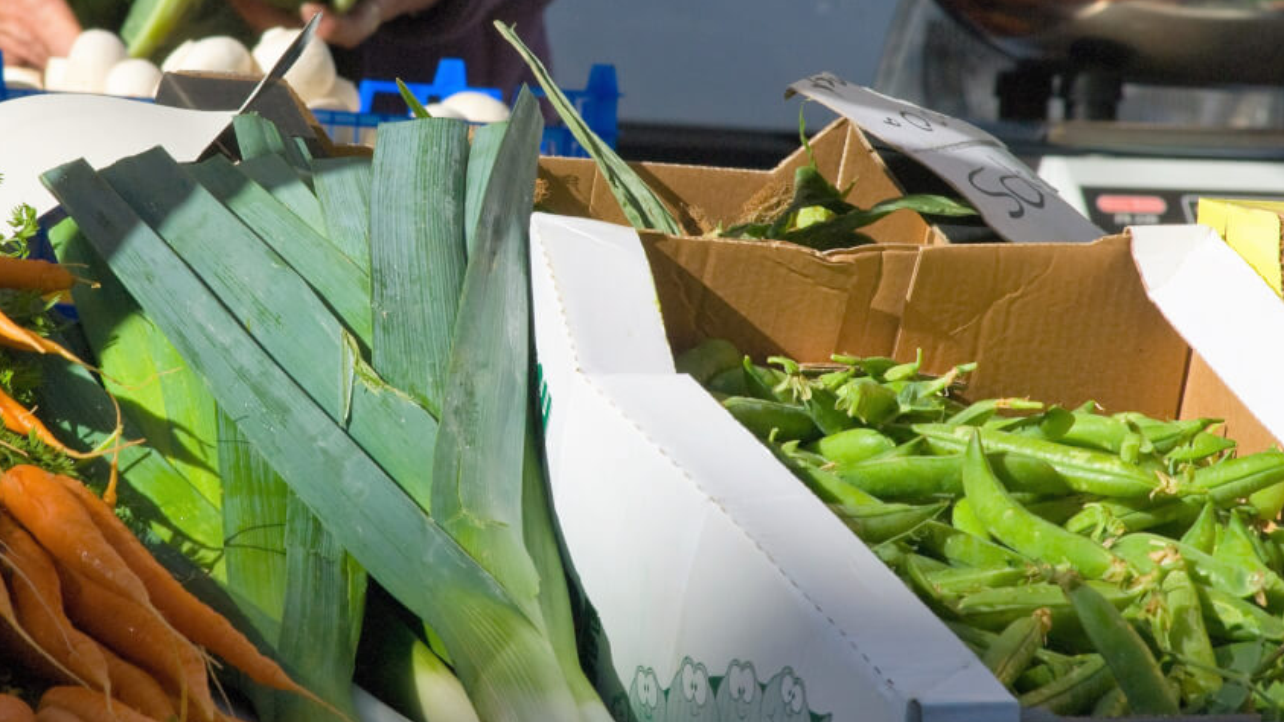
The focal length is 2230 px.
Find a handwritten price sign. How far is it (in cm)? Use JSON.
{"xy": [960, 162], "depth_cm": 109.0}
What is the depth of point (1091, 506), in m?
0.94
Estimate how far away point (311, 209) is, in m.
1.04
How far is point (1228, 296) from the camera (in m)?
1.00
